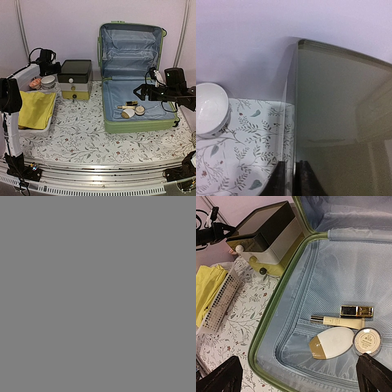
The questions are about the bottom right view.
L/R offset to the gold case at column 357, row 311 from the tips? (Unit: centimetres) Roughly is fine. 13 to the right
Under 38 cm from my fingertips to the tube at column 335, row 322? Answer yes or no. Yes
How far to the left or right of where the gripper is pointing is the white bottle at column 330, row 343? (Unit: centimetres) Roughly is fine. 7 to the right
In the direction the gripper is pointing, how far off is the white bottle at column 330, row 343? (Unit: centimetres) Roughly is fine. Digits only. 14
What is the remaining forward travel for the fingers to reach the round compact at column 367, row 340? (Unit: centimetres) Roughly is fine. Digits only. 11
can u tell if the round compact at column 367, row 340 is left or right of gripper right
